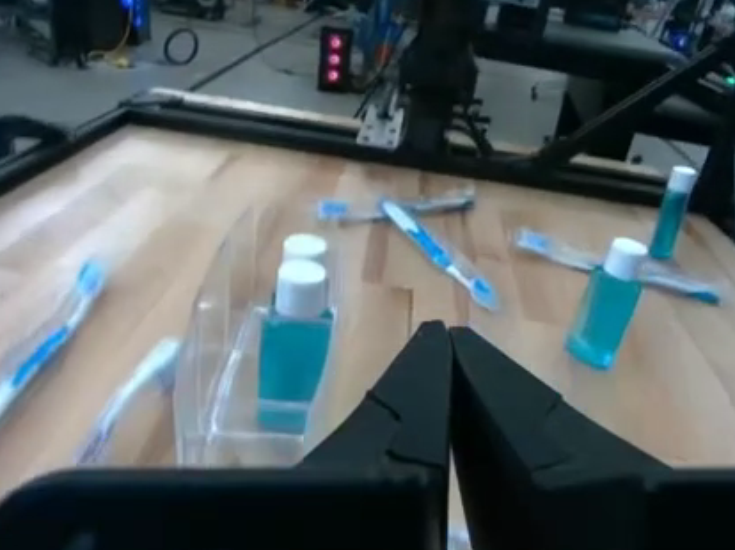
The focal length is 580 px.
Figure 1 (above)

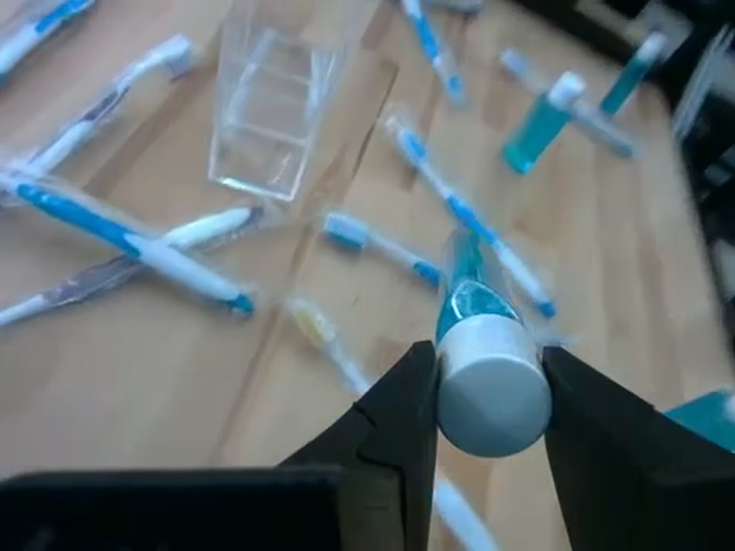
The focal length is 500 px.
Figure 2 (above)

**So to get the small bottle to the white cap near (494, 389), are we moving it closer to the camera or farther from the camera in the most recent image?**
closer

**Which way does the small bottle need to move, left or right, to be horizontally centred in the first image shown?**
left

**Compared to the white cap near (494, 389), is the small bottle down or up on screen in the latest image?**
up

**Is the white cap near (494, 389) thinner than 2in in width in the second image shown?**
yes

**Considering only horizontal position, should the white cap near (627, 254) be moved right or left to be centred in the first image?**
left

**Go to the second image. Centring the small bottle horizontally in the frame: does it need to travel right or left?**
left

